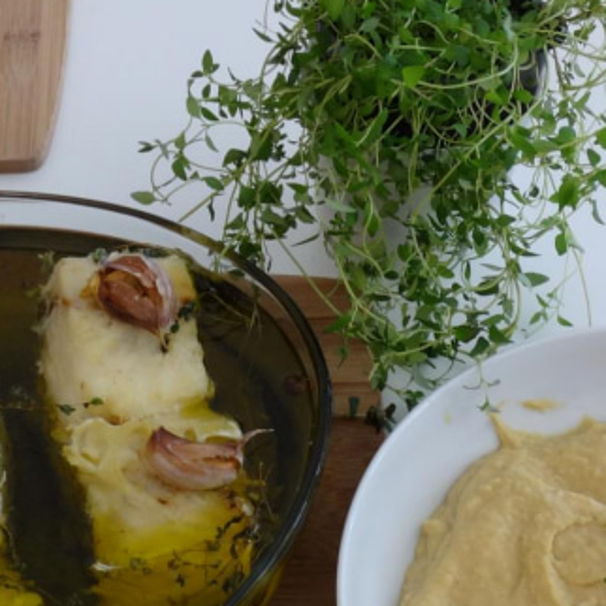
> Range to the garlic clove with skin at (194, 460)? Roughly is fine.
22 inches.
